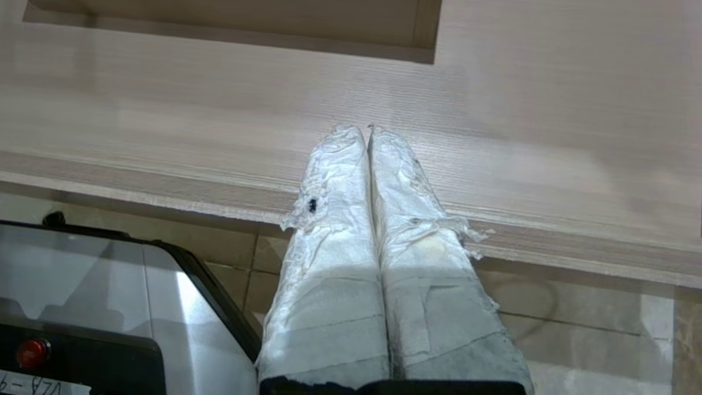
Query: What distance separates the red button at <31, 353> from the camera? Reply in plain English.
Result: The z-distance from the camera to the red button at <31, 353> is 452 millimeters.
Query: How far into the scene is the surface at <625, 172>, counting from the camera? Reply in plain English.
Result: From the lens, the surface at <625, 172> is about 450 millimeters away.
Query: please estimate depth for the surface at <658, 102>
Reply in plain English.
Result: Looking through the camera, the surface at <658, 102> is about 457 millimeters away.
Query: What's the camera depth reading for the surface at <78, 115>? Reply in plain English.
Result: Along the camera's viewing axis, the surface at <78, 115> is 483 millimeters out.
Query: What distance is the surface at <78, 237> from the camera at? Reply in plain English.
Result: The surface at <78, 237> has a depth from the camera of 479 millimeters.
